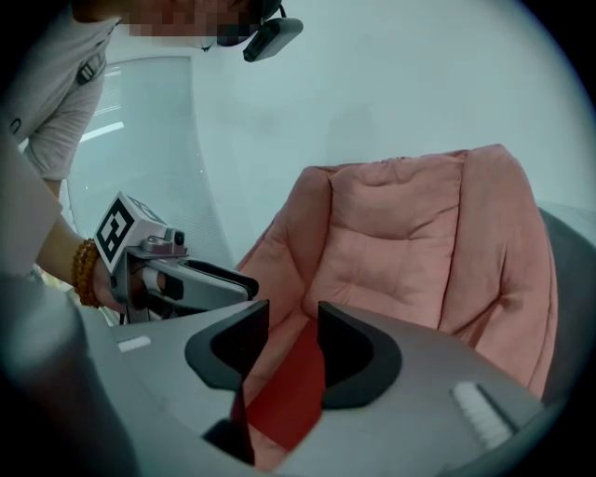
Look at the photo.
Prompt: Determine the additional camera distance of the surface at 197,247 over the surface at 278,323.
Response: ~64.1 centimetres

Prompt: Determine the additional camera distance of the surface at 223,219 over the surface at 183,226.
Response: ~21.2 centimetres

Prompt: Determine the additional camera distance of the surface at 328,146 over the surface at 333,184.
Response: ~7.9 centimetres

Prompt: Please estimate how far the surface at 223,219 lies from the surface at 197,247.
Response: ~31.7 centimetres

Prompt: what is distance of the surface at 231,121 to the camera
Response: ~88.8 centimetres

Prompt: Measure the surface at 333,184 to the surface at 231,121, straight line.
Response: ~108.6 centimetres

